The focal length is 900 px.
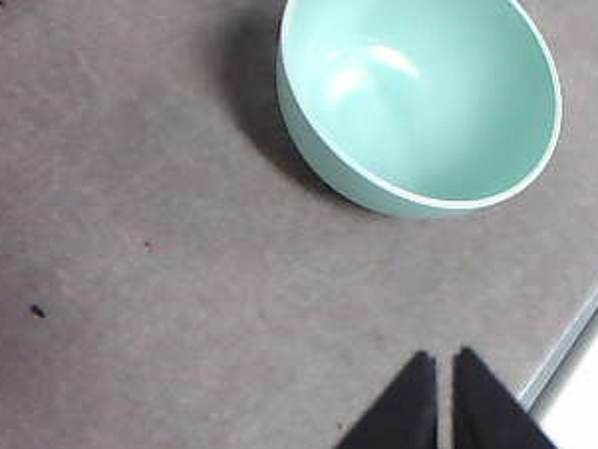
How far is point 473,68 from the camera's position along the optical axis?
398mm

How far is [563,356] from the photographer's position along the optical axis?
0.394m

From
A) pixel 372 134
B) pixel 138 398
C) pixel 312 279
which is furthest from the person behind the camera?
pixel 372 134

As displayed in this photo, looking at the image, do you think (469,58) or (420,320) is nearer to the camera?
(420,320)

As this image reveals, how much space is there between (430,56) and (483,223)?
8.0cm

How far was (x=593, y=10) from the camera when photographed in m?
0.468

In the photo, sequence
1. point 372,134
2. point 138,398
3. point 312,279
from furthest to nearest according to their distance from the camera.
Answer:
point 372,134, point 312,279, point 138,398

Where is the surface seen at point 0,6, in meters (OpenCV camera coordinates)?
(-0.112, -0.084, 0.363)

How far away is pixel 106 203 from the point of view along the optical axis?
0.348m

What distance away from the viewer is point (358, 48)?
40.1 centimetres

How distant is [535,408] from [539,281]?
0.056 m

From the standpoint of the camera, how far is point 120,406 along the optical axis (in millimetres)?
325

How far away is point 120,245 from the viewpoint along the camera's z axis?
344 millimetres

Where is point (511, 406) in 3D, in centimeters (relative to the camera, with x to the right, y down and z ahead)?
(2.4, 2.1, 10.3)

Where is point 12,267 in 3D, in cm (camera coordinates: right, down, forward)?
(-9.6, 1.4, 33.0)

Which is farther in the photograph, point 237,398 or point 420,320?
point 420,320

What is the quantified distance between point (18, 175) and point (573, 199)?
0.240 metres

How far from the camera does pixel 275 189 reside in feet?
1.221

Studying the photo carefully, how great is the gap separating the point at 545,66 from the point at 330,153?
0.361 feet

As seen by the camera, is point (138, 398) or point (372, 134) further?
point (372, 134)

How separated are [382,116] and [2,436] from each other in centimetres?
19.3

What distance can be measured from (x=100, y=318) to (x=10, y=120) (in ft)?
0.265

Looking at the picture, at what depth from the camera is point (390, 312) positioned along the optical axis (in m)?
0.368
